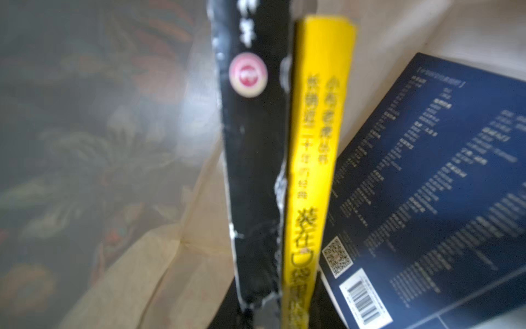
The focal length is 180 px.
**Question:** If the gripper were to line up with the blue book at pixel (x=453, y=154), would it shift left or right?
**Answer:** right

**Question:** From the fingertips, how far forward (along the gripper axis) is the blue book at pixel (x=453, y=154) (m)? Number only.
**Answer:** 0.045

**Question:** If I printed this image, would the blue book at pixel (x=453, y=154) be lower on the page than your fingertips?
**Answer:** no

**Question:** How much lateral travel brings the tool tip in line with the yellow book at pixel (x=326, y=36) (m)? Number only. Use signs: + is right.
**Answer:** 0.012

